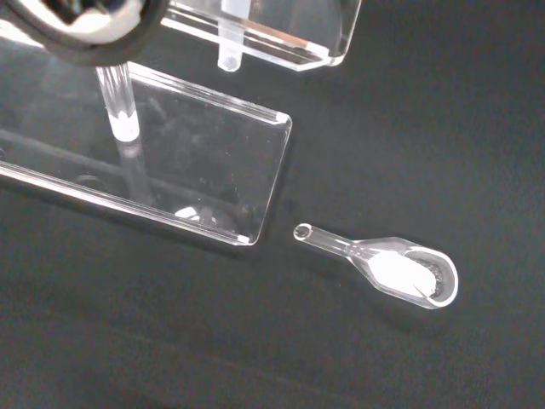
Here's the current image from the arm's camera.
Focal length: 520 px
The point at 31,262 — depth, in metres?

The point at 31,262 sits about 0.30 m away.

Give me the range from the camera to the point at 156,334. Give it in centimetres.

30 cm.

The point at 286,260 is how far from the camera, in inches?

It's roughly 13 in from the lens.

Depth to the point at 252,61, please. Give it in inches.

Somewhere near 15 in.

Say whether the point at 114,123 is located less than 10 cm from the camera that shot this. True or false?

false

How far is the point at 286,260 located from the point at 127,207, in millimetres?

I'd say 104 mm.

